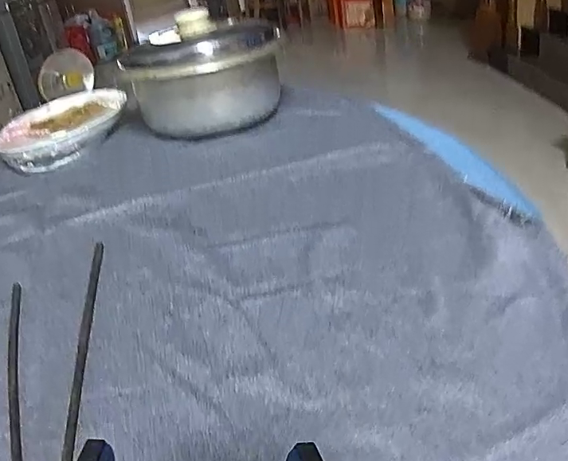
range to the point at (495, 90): 2.483 m
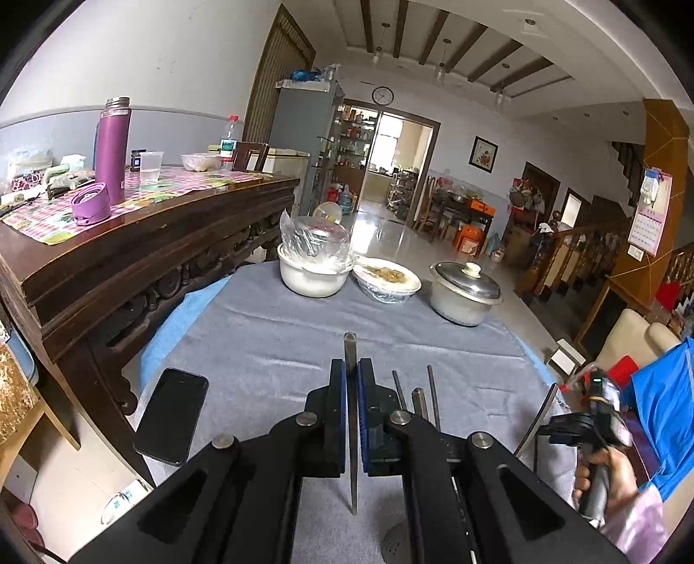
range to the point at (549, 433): 0.308 m
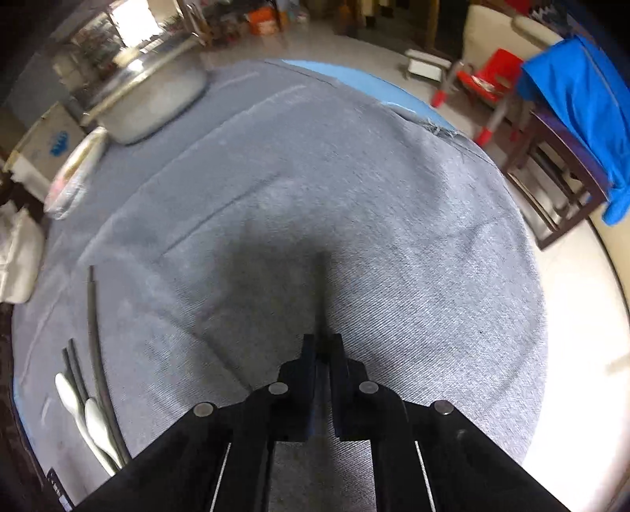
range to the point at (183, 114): 0.225 m
